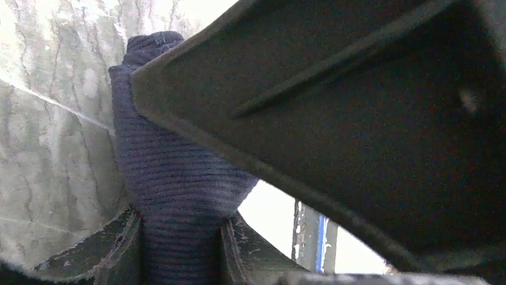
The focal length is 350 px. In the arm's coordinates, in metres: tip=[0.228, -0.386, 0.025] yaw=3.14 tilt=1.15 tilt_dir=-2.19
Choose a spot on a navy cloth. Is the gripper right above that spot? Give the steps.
Navy cloth: pixel (188, 188)
Where the gripper would land: (157, 197)
Error right in the picture ~ -0.034 m (measured parallel to the ground, though from here the point appears right of the landing spot)
Error up in the picture ~ 0.011 m
Picture right, in the arm's axes = (cos(yaw), sin(yaw)) = (cos(3.14), sin(3.14)) = (-1.000, 0.002)
Picture up, in the arm's axes = (-sin(yaw), cos(yaw)) = (-0.002, -1.000)
Move = error right * picture right + error up * picture up = -0.034 * (-1.000, 0.002) + 0.011 * (-0.002, -1.000) = (0.034, -0.011) m
New position = tip + move = (0.228, -0.386) + (0.034, -0.011) = (0.262, -0.397) m
Distance to move = sqrt(0.034**2 + (-0.011)**2) = 0.036 m
Lined up (within 0.02 m)? 0.036 >= 0.02, so no
